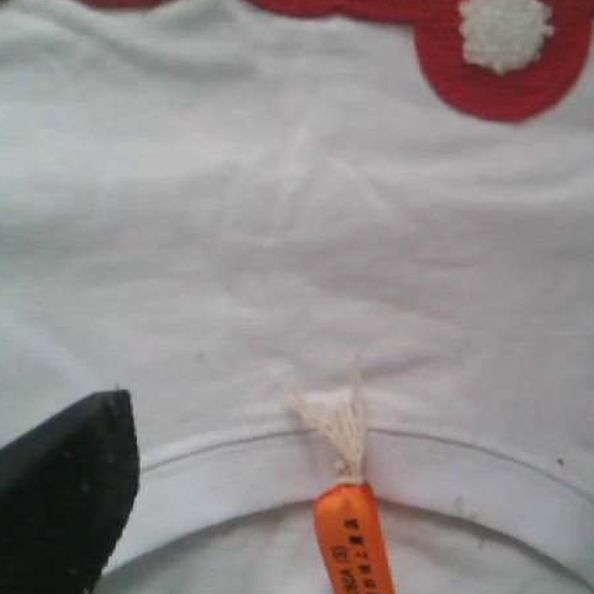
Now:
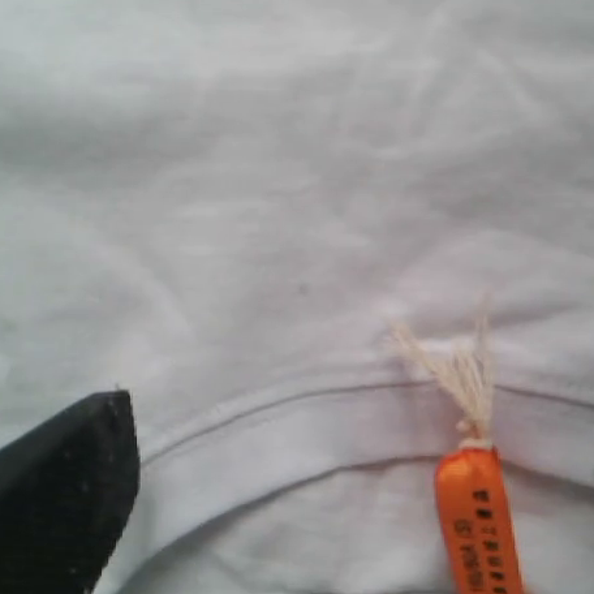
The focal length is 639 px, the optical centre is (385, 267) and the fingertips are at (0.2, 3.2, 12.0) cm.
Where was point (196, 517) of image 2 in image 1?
[117, 559]
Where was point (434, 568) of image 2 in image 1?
out of view
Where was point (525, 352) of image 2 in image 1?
[393, 399]
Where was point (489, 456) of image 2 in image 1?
[359, 490]
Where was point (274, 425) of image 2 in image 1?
[181, 476]
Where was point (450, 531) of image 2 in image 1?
[329, 557]
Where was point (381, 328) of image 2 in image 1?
[271, 385]
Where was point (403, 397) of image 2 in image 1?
[291, 445]
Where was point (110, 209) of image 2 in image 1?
[26, 293]
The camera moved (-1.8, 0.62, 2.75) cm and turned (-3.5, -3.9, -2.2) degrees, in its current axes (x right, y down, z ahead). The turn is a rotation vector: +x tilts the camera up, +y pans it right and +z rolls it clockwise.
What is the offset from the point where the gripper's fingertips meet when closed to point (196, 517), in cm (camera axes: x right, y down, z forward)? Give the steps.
In image 1: (117, 559)
Lens distortion: small, but there's too little parallax to triangulate reliably
Depth ≈ 15.0 cm
Right of the camera = (x - centre x) × depth / focal length = (196 - 385) × 15.0 / 639 = -4.4 cm
Down from the camera = (y - centre y) × depth / focal length = (517 - 267) × 15.0 / 639 = 5.9 cm
From the fingertips = (right, down, depth) - fingertips = (-4.4, 5.9, 15.0) - (0.2, 3.2, 12.0) = (-4.6, 2.7, 3.0) cm
Between the fingers? no
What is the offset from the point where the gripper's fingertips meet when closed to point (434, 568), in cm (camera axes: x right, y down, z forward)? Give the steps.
In image 1: out of view, so can't triangulate
Depth ≈ 15.0 cm
Right of the camera = (x - centre x) × depth / focal length = (434 - 385) × 15.0 / 639 = 1.2 cm
Down from the camera = (y - centre y) × depth / focal length = (568 - 267) × 15.0 / 639 = 7.1 cm
From the fingertips = (right, down, depth) - fingertips = (1.2, 7.1, 15.0) - (0.2, 3.2, 12.0) = (1.0, 3.9, 3.0) cm
Between the fingers? no
